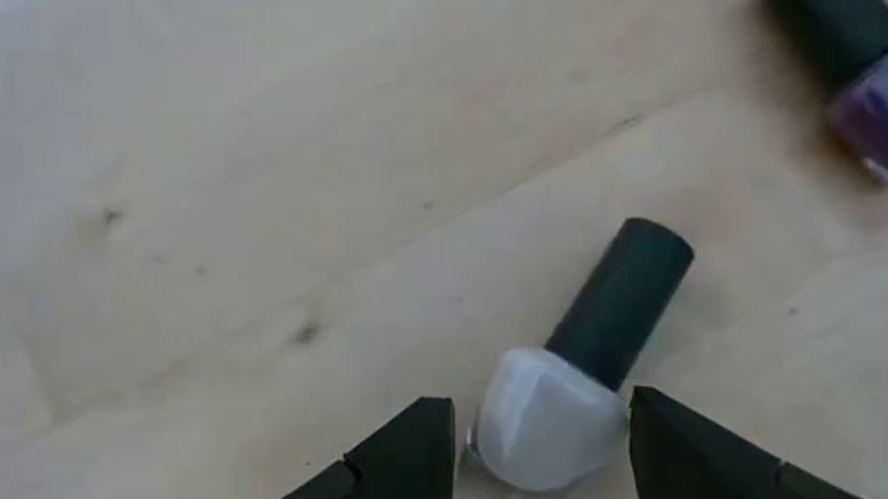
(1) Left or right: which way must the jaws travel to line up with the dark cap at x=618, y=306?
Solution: In this image, the dark cap at x=618, y=306 sits on the gripper's right.
